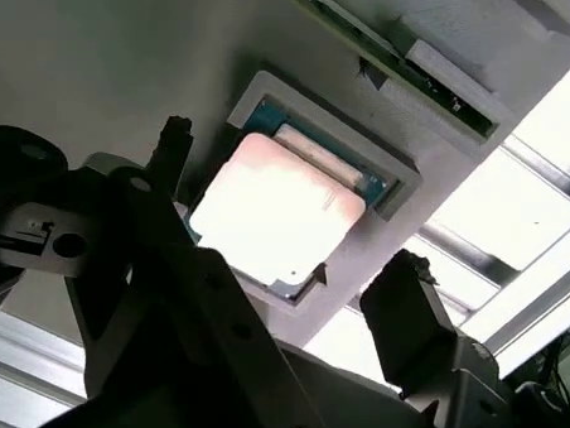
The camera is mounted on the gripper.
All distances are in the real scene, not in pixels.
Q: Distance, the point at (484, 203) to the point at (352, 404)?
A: 11.3 centimetres
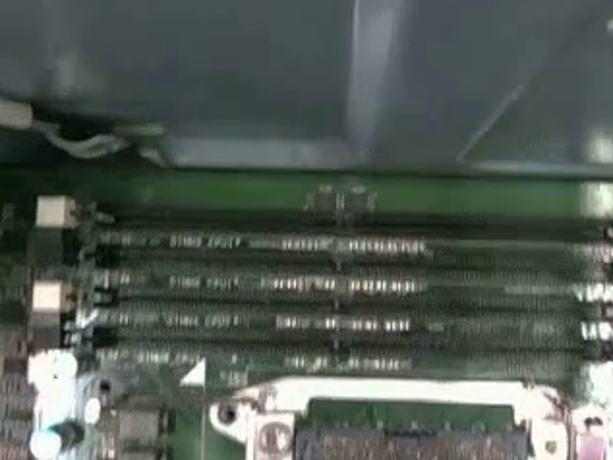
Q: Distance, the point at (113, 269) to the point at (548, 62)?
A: 12.4 centimetres
